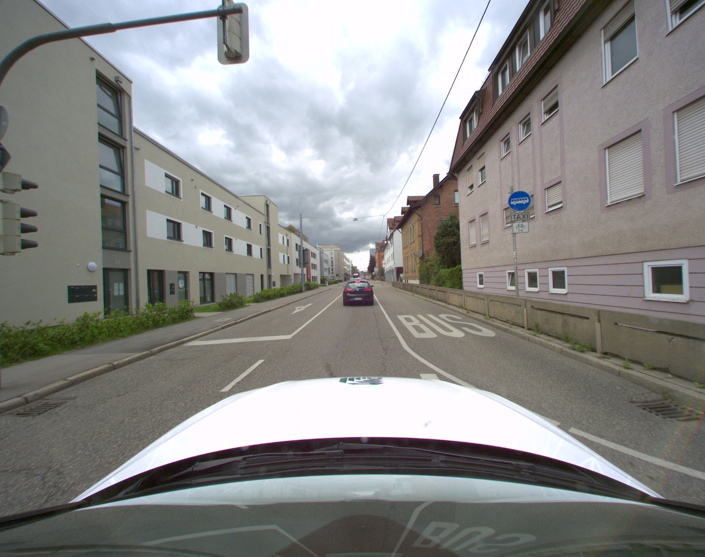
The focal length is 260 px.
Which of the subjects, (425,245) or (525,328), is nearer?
(525,328)

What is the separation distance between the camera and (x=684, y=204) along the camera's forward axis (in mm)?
4875

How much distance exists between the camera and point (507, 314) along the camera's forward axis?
786 cm

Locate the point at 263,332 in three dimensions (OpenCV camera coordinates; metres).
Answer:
(-2.93, 1.71, 8.27)

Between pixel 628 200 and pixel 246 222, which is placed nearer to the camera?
pixel 628 200

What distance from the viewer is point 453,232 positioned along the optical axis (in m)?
21.2

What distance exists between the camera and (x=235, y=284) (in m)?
25.1

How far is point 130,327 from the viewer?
8526 millimetres

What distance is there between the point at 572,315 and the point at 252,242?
28972 millimetres

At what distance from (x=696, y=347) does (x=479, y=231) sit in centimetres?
1064

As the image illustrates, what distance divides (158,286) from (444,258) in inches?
789

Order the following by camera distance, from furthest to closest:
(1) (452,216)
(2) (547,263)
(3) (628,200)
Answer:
(1) (452,216) > (2) (547,263) > (3) (628,200)

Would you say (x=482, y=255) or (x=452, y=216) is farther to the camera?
(x=452, y=216)

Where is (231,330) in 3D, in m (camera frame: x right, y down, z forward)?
(-4.36, 1.82, 9.10)

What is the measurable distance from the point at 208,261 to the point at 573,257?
22.1m

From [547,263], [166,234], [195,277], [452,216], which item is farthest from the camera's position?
[452,216]

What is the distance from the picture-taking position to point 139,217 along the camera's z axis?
1440cm

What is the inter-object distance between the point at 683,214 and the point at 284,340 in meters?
8.71

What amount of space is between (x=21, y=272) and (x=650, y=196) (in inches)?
723

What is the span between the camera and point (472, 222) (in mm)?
14406

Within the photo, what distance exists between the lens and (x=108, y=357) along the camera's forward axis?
5800mm

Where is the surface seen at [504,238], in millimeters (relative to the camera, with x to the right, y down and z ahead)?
(6067, -1551, 10846)

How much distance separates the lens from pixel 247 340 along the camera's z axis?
23.8 ft
